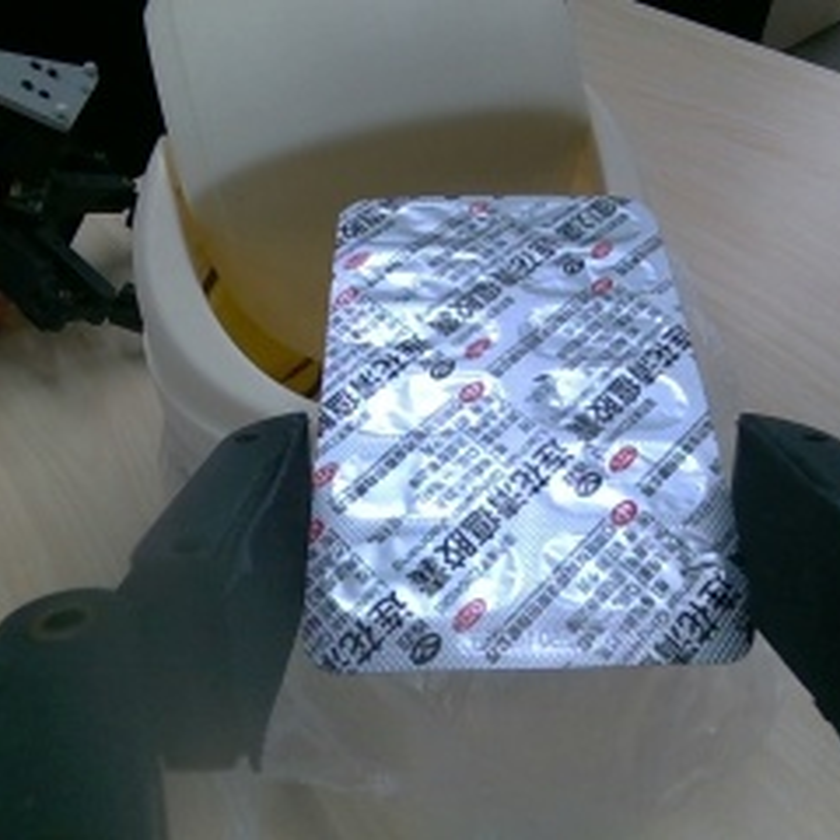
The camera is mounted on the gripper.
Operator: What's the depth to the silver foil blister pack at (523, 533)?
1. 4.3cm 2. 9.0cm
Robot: 2
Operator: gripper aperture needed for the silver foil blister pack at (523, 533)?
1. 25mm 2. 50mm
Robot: 2
